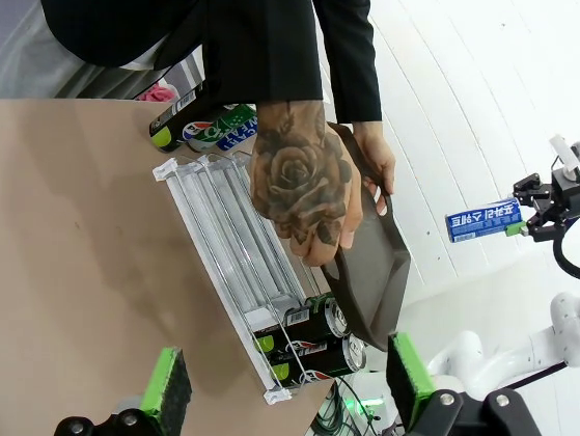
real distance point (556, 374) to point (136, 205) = 2.43 meters.
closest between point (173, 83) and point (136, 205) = Point (136, 205).
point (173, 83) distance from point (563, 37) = 2.28 meters.
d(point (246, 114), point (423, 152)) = 1.61 meters.
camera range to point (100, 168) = 0.42 meters.
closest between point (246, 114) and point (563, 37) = Point (246, 114).
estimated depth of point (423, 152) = 1.93 meters.
